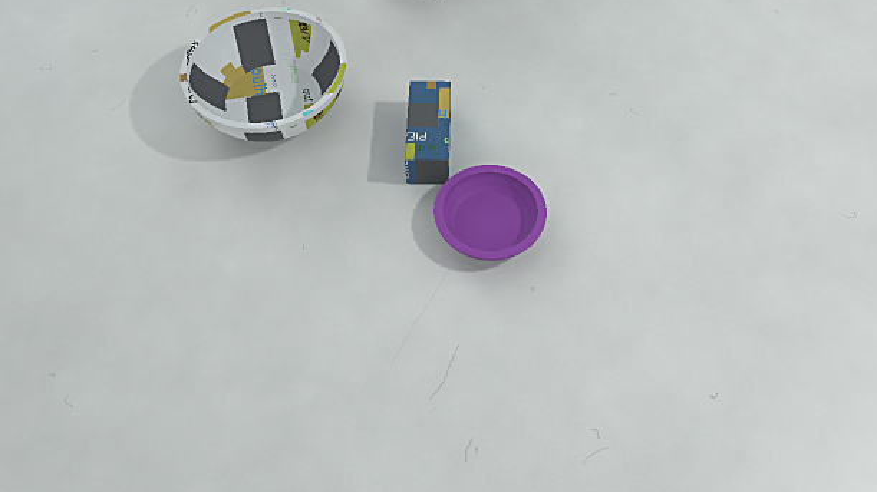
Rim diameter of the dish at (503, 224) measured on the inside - 5.2 cm
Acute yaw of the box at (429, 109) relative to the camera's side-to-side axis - 88°
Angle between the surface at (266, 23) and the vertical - 16°
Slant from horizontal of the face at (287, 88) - 0°
